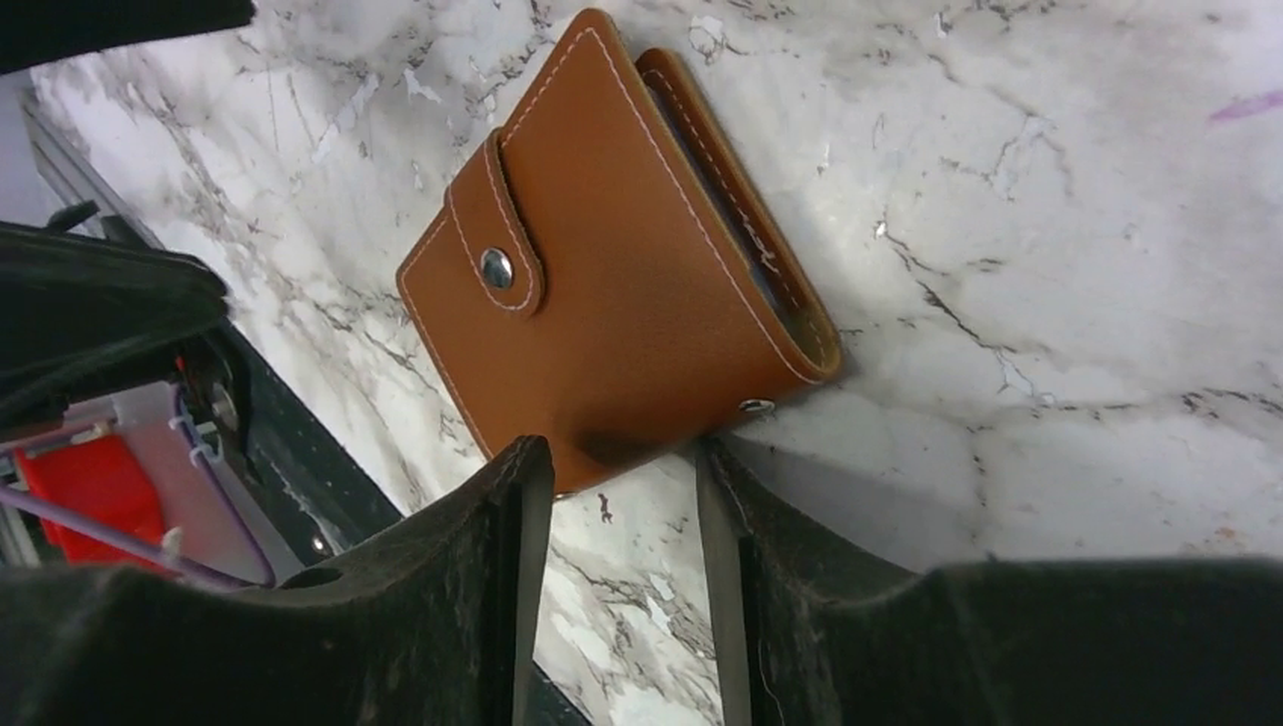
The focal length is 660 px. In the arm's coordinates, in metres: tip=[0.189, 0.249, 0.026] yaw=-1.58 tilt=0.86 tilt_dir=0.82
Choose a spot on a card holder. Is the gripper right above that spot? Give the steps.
Card holder: pixel (621, 318)
Going straight down, the gripper lands at: (622, 450)
Gap right in the picture ≈ 0.004 m
Gap up in the picture ≈ 0.032 m
Picture right, in the arm's axes = (cos(yaw), sin(yaw)) = (cos(-1.58), sin(-1.58)) = (-0.009, -1.000)
Picture up, in the arm's axes = (-sin(yaw), cos(yaw)) = (1.000, -0.009)
Move = gap right × picture right + gap up × picture up = 0.004 × (-0.009, -1.000) + 0.032 × (1.000, -0.009) = (0.032, -0.004) m
Target = tip + move = (0.189, 0.249) + (0.032, -0.004) = (0.221, 0.245) m
Length of the move = √(0.032² + (-0.004)²) = 0.032 m
Lined up (within 0.02 m)? 0.032 ≥ 0.02, so no
